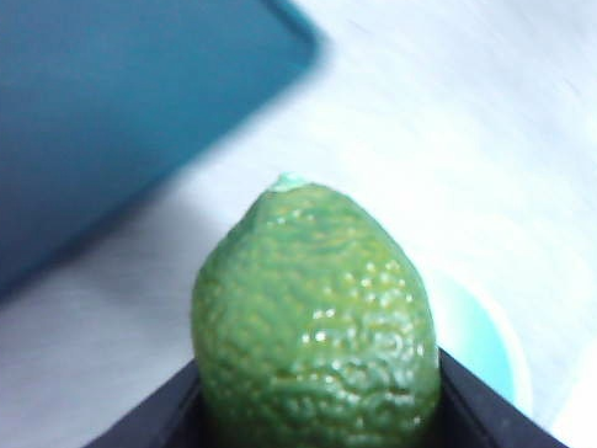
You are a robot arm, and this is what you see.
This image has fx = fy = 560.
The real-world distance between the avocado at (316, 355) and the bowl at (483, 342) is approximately 20.3 centimeters.
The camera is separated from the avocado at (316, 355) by 8.4 centimeters.
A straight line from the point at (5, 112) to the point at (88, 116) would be 3.9 centimeters long.
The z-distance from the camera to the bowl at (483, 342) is 26.4 centimeters.
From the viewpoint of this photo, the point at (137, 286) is 28.1 centimeters away.
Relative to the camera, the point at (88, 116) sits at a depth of 30.4 centimeters.
